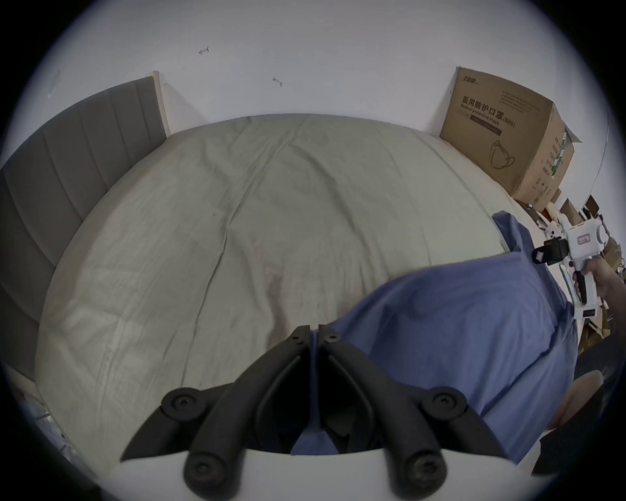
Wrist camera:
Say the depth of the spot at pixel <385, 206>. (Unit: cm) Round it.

26cm.

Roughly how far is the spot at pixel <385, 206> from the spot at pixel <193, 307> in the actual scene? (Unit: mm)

281mm.

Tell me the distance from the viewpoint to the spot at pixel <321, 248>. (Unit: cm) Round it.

21cm.

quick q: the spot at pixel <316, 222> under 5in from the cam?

No.

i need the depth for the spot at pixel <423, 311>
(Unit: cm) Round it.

16cm.

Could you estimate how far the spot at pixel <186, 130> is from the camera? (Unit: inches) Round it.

25in.

